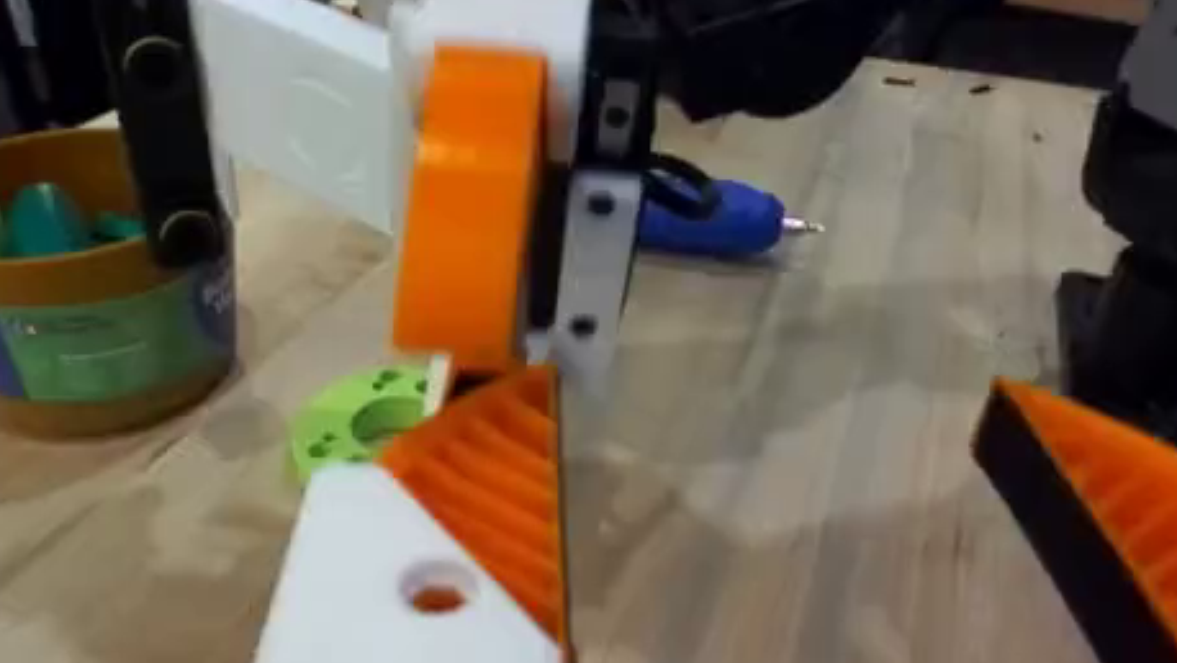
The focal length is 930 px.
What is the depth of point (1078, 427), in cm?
20.2
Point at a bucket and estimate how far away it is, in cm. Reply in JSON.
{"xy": [86, 332], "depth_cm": 38.7}
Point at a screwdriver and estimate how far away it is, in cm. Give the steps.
Location: (749, 224)
Endpoints: (731, 181), (731, 258)
Span in pixels = 258 - 181 = 77 px
True span ≈ 4.6 cm
Distance from the camera = focal length × true span / span in pixels = 930 × 4.6 / 77 = 55.6 cm
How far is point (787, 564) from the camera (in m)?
0.379
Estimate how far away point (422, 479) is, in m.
0.171
